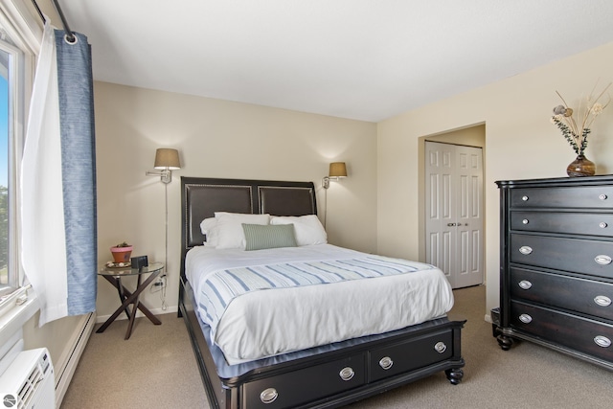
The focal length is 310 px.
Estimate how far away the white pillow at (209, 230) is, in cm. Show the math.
Edge pixels: (208, 217), (209, 246)
Real size ≈ 31.3 cm
Size in the image = √((209 - 208)² + (246 - 217)²) = 29 px
Depth = focal length · real size / size in the image = 310 · 31.3 / 29 = 334.6 cm
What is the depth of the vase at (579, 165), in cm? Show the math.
Edge pixels: (566, 168), (595, 168)
Real size ≈ 21.9 cm
Size in the image = 595 - 566 = 29 px
Depth = focal length · real size / size in the image = 310 · 21.9 / 29 = 234.1 cm
